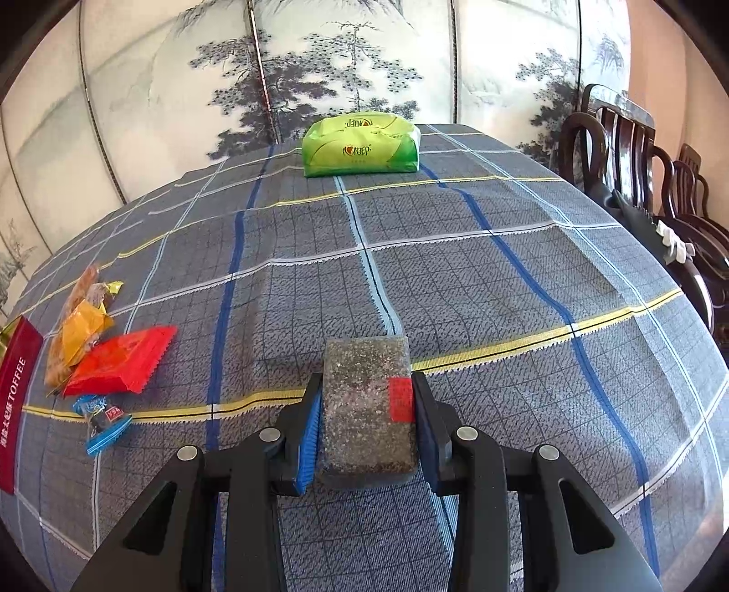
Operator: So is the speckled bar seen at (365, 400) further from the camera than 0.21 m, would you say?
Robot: No
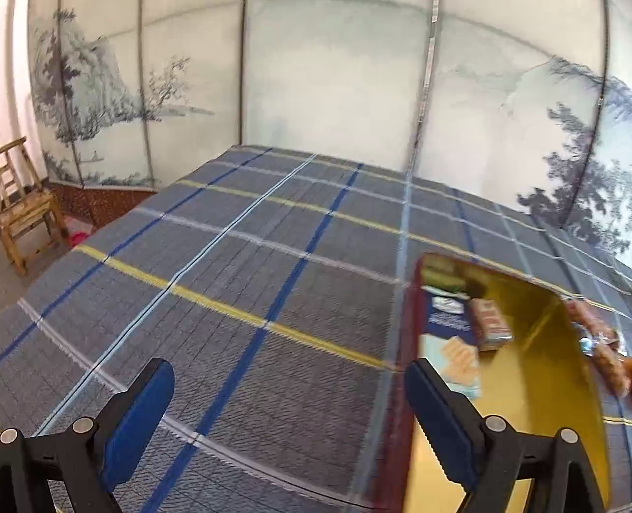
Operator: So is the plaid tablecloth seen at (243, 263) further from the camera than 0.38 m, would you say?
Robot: No
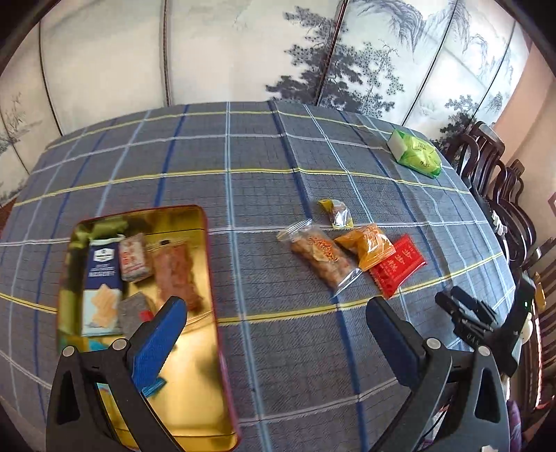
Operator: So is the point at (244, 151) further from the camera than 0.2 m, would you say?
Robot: Yes
